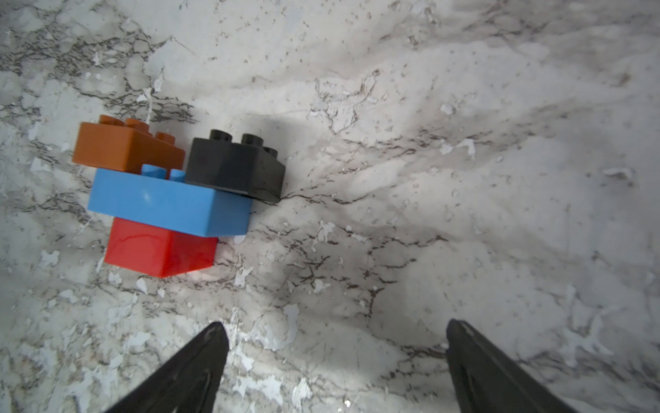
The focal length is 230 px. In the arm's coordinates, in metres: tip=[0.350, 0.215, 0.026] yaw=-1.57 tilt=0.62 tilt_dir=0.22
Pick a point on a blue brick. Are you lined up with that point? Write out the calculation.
Blue brick: pixel (175, 205)
Going straight down, the gripper lands at: (338, 321)
Gap right in the image ≈ -0.065 m
Gap up in the image ≈ 0.050 m
Image right, in the arm's axes = (cos(yaw), sin(yaw)) = (cos(-1.57), sin(-1.57)) = (0.001, -1.000)
Image up, in the arm's axes = (-sin(yaw), cos(yaw)) = (1.000, 0.001)
Move = gap right × image right + gap up × image up = -0.065 × (0.001, -1.000) + 0.050 × (1.000, 0.001) = (0.050, 0.065) m
Target = tip + move = (0.350, 0.215) + (0.050, 0.065) = (0.400, 0.280) m
Distance to move = √(0.050² + 0.065²) = 0.082 m
Lined up (within 0.02 m)? 0.082 ≥ 0.02, so no
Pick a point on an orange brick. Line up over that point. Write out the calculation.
Orange brick: pixel (115, 145)
Going straight down, the gripper lands at: (338, 321)
Gap right in the image ≈ -0.100 m
Gap up in the image ≈ 0.076 m
Image right, in the arm's axes = (cos(yaw), sin(yaw)) = (cos(-1.57), sin(-1.57)) = (0.001, -1.000)
Image up, in the arm's axes = (-sin(yaw), cos(yaw)) = (1.000, 0.001)
Move = gap right × image right + gap up × image up = -0.100 × (0.001, -1.000) + 0.076 × (1.000, 0.001) = (0.076, 0.100) m
Target = tip + move = (0.350, 0.215) + (0.076, 0.100) = (0.426, 0.315) m
Distance to move = √(0.076² + 0.100²) = 0.126 m
Lined up already (within 0.02 m)? 0.126 ≥ 0.02, so no
